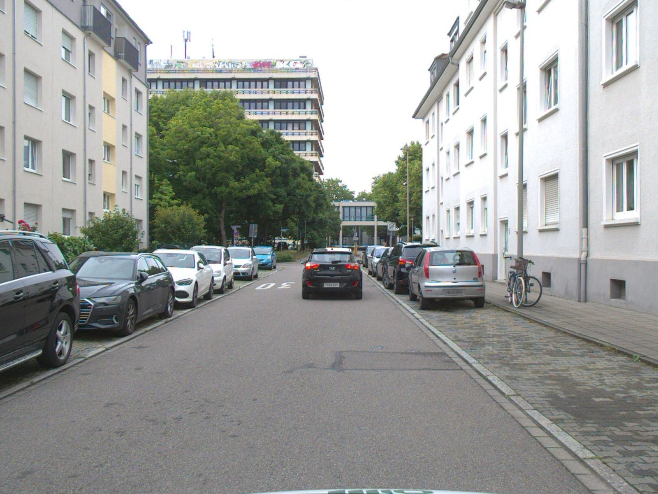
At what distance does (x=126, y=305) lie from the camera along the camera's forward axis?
479 inches

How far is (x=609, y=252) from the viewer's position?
15.2 meters

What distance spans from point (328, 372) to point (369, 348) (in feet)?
7.09

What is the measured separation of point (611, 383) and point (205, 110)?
59.8 m

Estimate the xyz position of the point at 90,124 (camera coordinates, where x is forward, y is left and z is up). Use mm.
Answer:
(36637, 13057, 6411)

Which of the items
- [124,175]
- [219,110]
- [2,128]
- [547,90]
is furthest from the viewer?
[219,110]

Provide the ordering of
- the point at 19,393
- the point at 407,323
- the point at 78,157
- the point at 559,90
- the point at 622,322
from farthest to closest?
the point at 78,157 → the point at 559,90 → the point at 407,323 → the point at 622,322 → the point at 19,393

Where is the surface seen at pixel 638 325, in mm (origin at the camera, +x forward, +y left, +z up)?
(11586, -5465, -1320)

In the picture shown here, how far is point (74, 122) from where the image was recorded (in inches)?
1338

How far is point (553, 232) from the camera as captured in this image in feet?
60.5

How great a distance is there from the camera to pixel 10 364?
7.73m

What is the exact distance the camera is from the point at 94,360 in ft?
32.3

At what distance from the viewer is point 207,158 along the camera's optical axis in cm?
6901

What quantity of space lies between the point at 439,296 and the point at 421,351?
6228 millimetres

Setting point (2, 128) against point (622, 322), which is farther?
point (2, 128)

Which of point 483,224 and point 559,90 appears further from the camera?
point 483,224

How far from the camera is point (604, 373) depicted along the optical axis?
802cm

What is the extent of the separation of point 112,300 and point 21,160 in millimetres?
18864

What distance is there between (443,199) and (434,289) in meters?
22.5

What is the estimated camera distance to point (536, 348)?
9970 mm

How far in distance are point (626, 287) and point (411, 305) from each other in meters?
5.30

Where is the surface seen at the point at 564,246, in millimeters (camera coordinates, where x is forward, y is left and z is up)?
(17568, -6272, 3)

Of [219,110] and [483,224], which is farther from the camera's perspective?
[219,110]
